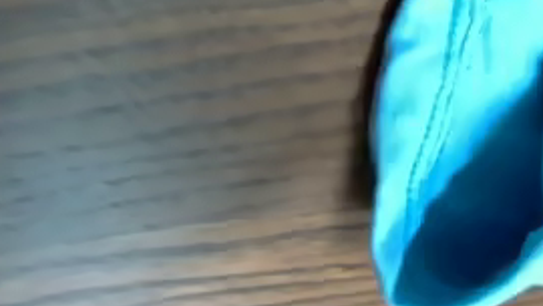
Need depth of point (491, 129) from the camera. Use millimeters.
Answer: roughly 158mm
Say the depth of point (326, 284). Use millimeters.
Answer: roughly 180mm
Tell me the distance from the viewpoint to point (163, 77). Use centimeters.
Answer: roughly 12.7cm
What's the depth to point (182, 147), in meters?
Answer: roughly 0.137m
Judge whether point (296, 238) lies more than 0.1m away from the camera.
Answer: yep
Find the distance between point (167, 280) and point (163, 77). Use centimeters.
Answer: roughly 5.3cm
